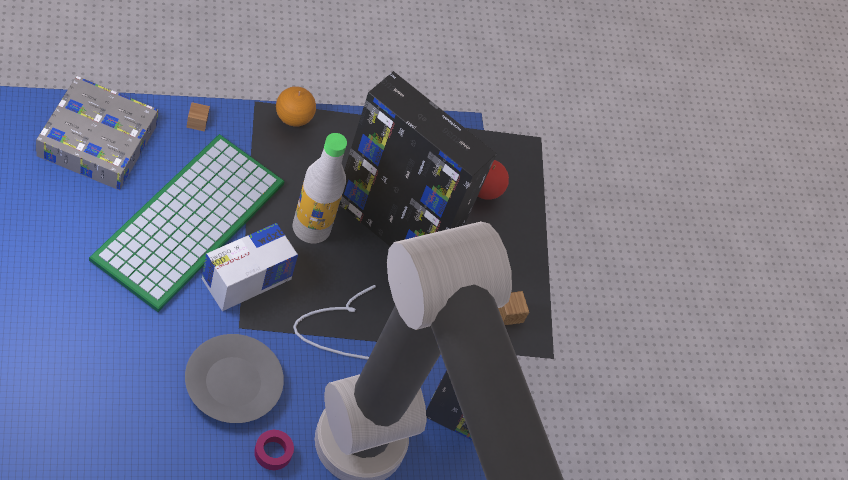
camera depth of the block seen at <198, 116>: 229cm
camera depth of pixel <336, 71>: 334cm
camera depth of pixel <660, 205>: 334cm
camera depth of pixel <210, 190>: 224cm
